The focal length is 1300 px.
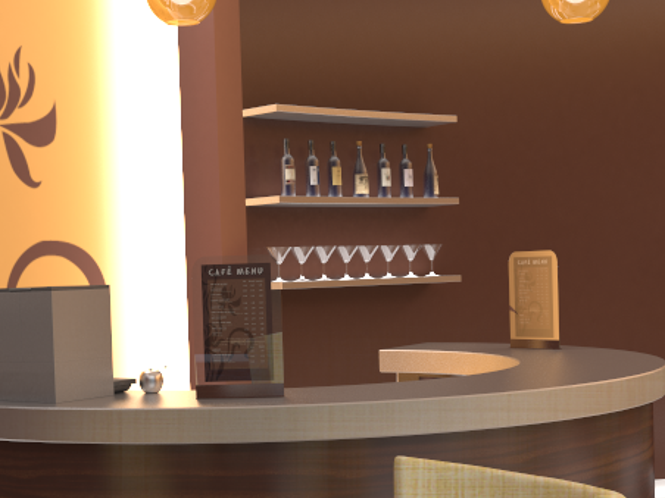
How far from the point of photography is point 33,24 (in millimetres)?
6472

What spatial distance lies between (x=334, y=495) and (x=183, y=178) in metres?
4.50

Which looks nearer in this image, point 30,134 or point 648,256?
point 30,134

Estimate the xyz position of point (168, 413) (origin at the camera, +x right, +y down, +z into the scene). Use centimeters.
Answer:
(-45, 45, 353)

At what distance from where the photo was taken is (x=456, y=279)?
7150 millimetres

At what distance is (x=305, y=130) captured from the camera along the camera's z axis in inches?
270

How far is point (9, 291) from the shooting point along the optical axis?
386 cm

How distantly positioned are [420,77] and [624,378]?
358 cm

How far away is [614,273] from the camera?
8023 mm

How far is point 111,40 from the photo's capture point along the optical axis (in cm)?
689

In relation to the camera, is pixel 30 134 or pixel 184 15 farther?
pixel 30 134

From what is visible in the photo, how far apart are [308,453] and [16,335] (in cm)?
96

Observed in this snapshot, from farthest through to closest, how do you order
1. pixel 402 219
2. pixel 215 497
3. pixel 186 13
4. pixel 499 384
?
1. pixel 402 219
2. pixel 186 13
3. pixel 499 384
4. pixel 215 497

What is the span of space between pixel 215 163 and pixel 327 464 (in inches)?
170

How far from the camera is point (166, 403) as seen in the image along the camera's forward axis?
366 centimetres

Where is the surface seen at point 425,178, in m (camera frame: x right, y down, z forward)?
(0.51, -0.38, 7.20)

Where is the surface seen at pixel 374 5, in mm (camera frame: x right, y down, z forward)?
(223, -1320, 7185)

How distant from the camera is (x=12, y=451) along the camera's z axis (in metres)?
3.76

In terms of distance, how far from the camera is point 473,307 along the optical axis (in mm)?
7532

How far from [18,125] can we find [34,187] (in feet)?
1.03

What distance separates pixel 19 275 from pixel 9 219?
0.28 m

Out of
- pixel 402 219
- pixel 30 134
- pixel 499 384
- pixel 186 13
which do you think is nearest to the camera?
pixel 499 384
